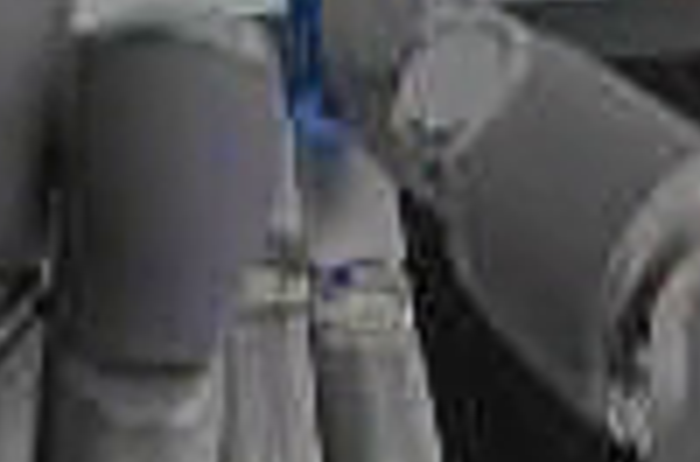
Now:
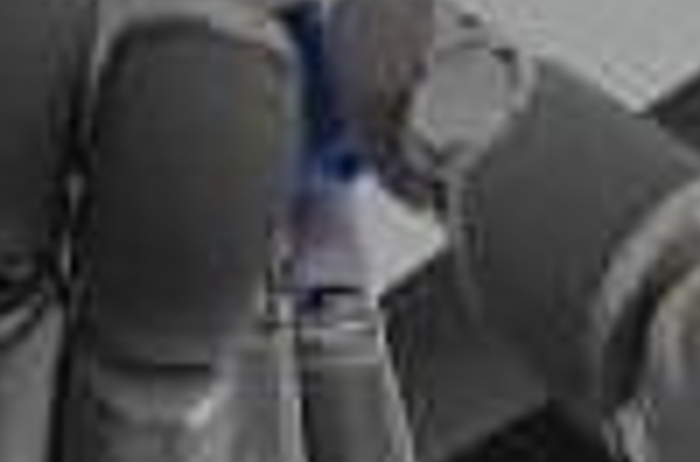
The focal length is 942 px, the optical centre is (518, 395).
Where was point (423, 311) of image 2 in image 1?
out of view
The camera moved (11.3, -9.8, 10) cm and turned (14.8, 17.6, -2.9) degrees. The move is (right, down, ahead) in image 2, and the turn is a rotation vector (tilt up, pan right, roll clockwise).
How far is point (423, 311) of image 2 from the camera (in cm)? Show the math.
Match in image 1: out of view, so can't triangulate
Depth by eye ~ 33.4 cm
